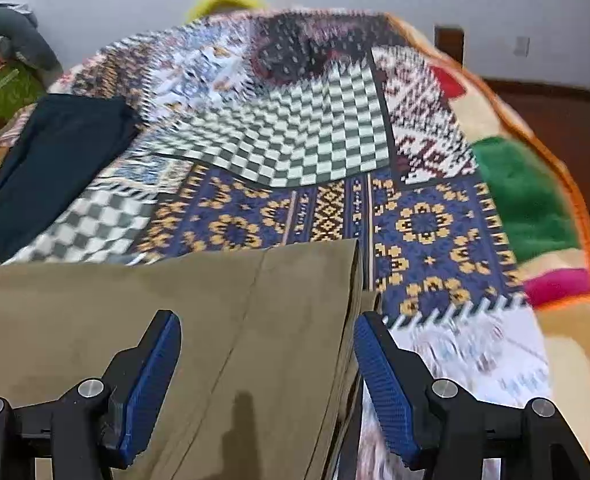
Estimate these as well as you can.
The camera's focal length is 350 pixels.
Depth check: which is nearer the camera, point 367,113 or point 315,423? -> point 315,423
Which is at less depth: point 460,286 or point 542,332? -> point 542,332
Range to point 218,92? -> approx. 19.4 inches
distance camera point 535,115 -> approx. 49.2 inches
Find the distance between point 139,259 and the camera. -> approx. 9.7 inches
